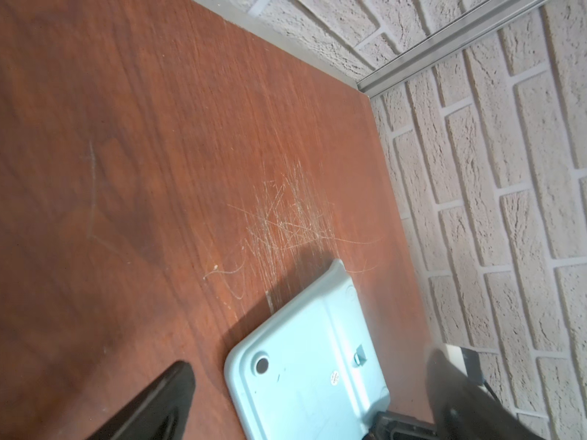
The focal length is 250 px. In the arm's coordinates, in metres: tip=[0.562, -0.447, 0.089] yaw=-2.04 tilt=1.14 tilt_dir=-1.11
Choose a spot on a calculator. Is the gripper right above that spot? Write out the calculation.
Calculator: at (301, 384)
Spot straight below the gripper: (209, 354)
Error right in the picture ≈ 0.070 m
Error up in the picture ≈ -0.024 m
Picture right, in the arm's axes = (cos(yaw), sin(yaw)) = (cos(-2.04), sin(-2.04)) = (-0.452, -0.892)
Picture up, in the arm's axes = (-sin(yaw), cos(yaw)) = (0.892, -0.452)
Move = error right * picture right + error up * picture up = 0.070 * (-0.452, -0.892) + (-0.024) * (0.892, -0.452) = (-0.053, -0.052) m
New position = tip + move = (0.562, -0.447) + (-0.053, -0.052) = (0.509, -0.499) m
Distance to move = sqrt((-0.053)^2 + (-0.052)^2) = 0.074 m
Lined up (within 0.02 m)? 0.074 >= 0.02, so no
